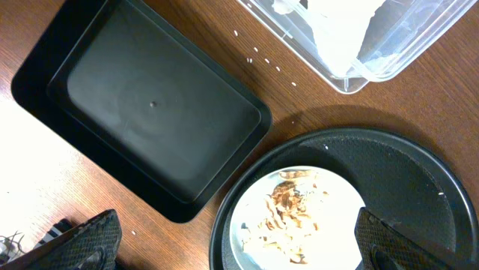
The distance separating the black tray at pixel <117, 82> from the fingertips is 29.8 centimetres.
